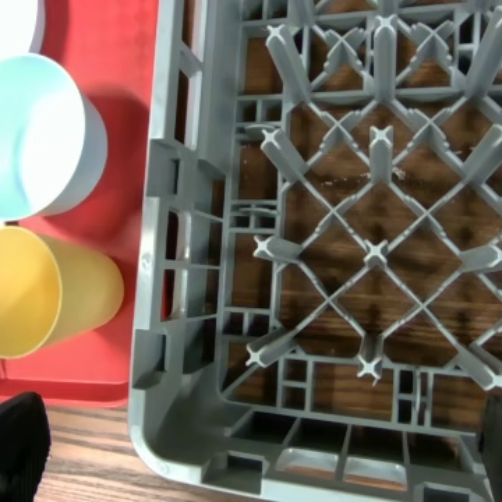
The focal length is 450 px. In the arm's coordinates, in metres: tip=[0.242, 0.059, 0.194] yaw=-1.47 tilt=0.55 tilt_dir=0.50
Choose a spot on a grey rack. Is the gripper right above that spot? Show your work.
Grey rack: pixel (272, 451)
Spot straight below the gripper: (338, 328)
Error right in the picture ≈ -0.030 m
Error up in the picture ≈ -0.058 m
Picture right, in the arm's axes = (cos(yaw), sin(yaw)) = (cos(-1.47), sin(-1.47)) = (0.101, -0.995)
Picture up, in the arm's axes = (-sin(yaw), cos(yaw)) = (0.995, 0.101)
Move = error right · picture right + error up · picture up = -0.030 · (0.101, -0.995) + (-0.058) · (0.995, 0.101) = (-0.061, 0.024) m
Target = tip + move = (0.242, 0.059) + (-0.061, 0.024) = (0.181, 0.083) m
Distance to move = √((-0.061)² + 0.024²) = 0.066 m
Lined up (within 0.02 m)? 0.066 ≥ 0.02, so no
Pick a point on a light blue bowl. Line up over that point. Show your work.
Light blue bowl: pixel (27, 133)
Spot straight below the gripper: (338, 328)
Error right in the picture ≈ -0.251 m
Error up in the picture ≈ 0.149 m
Picture right, in the arm's axes = (cos(yaw), sin(yaw)) = (cos(-1.47), sin(-1.47)) = (0.101, -0.995)
Picture up, in the arm's axes = (-sin(yaw), cos(yaw)) = (0.995, 0.101)
Move = error right · picture right + error up · picture up = -0.251 · (0.101, -0.995) + 0.149 · (0.995, 0.101) = (0.123, 0.265) m
Target = tip + move = (0.242, 0.059) + (0.123, 0.265) = (0.365, 0.324) m
Distance to move = √(0.123² + 0.265²) = 0.292 m
Lined up before moving (within 0.02 m)? 0.292 ≥ 0.02, so no
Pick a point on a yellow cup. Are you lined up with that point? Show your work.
Yellow cup: pixel (39, 285)
Spot straight below the gripper: (338, 328)
Error right in the picture ≈ -0.206 m
Error up in the picture ≈ 0.026 m
Picture right, in the arm's axes = (cos(yaw), sin(yaw)) = (cos(-1.47), sin(-1.47)) = (0.101, -0.995)
Picture up, in the arm's axes = (-sin(yaw), cos(yaw)) = (0.995, 0.101)
Move = error right · picture right + error up · picture up = -0.206 · (0.101, -0.995) + 0.026 · (0.995, 0.101) = (0.005, 0.208) m
Target = tip + move = (0.242, 0.059) + (0.005, 0.208) = (0.247, 0.267) m
Distance to move = √(0.005² + 0.208²) = 0.208 m
Lined up (within 0.02 m)? 0.208 ≥ 0.02, so no
